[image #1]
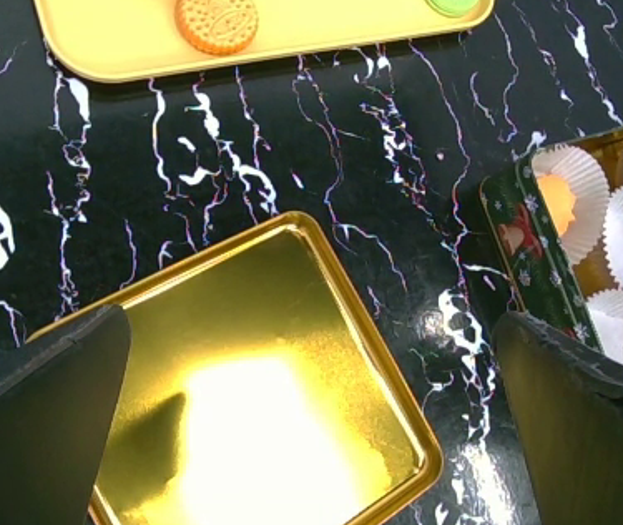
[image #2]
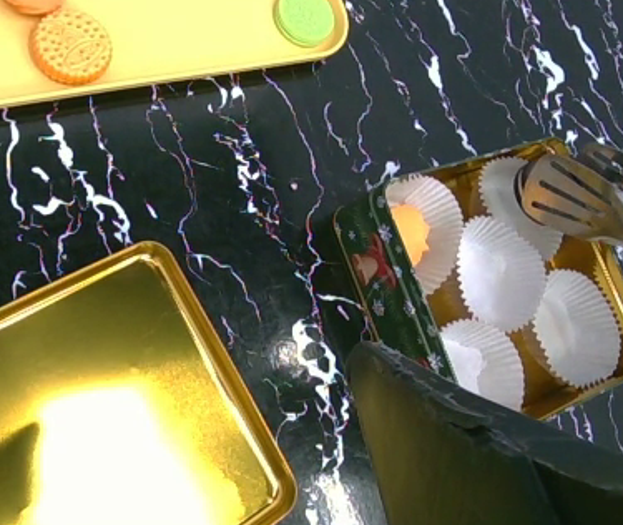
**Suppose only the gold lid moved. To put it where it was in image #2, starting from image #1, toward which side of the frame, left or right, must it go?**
Left.

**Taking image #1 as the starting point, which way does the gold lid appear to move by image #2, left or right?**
Left.

